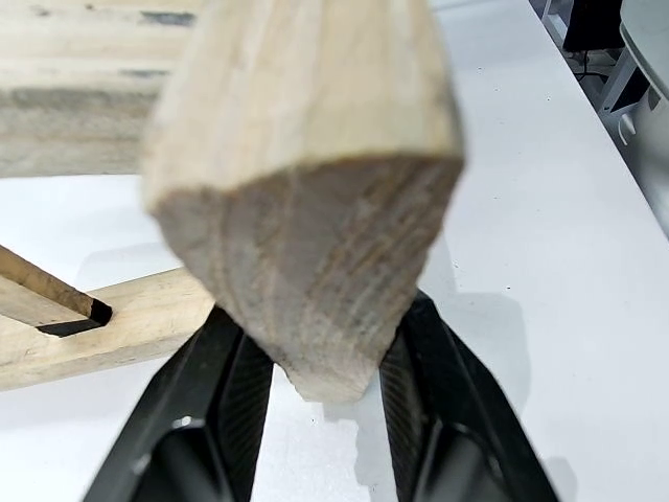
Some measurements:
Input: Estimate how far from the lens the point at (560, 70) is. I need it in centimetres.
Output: Approx. 22.4 centimetres.
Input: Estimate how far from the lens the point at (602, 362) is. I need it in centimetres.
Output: Approx. 13.1 centimetres.
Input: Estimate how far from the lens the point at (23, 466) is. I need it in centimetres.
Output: Approx. 15.5 centimetres.
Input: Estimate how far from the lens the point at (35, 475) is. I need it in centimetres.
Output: Approx. 15.2 centimetres.
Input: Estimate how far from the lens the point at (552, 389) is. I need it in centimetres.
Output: Approx. 12.9 centimetres.
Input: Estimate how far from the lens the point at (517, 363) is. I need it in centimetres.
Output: Approx. 13.6 centimetres.
